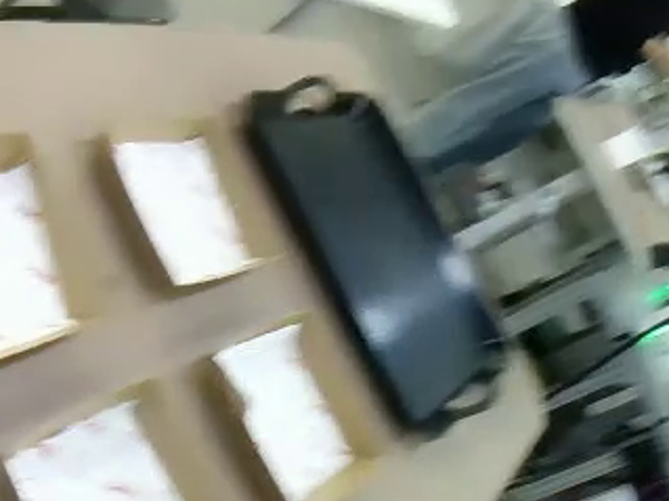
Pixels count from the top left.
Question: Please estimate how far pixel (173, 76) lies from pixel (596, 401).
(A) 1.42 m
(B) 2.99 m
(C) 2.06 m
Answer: C

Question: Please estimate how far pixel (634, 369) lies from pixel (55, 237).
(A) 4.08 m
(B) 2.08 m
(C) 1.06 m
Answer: B

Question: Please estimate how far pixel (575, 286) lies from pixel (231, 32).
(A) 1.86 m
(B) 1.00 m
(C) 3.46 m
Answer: A

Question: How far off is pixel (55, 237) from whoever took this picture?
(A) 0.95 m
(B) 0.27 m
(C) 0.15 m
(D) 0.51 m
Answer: D

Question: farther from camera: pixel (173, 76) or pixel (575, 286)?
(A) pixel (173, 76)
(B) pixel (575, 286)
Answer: B

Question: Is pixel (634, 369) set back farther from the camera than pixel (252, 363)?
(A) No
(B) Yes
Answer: B

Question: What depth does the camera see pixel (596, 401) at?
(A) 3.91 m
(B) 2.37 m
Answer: B

